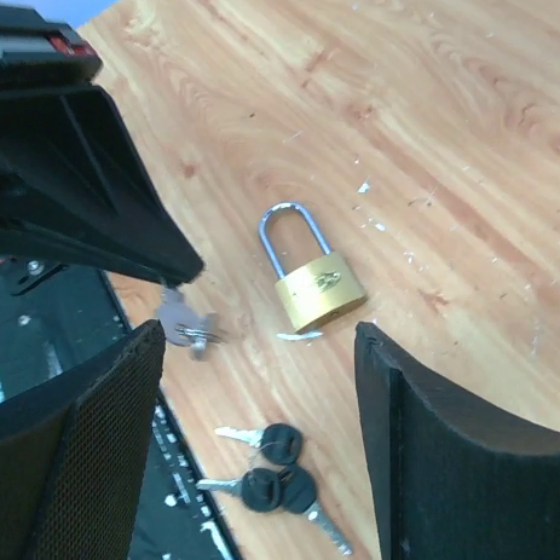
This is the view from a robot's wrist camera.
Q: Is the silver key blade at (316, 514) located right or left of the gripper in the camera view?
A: Right
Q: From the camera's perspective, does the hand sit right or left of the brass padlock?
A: Left
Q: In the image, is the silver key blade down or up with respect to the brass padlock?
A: Down
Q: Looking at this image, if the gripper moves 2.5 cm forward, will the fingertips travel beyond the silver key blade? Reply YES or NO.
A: YES
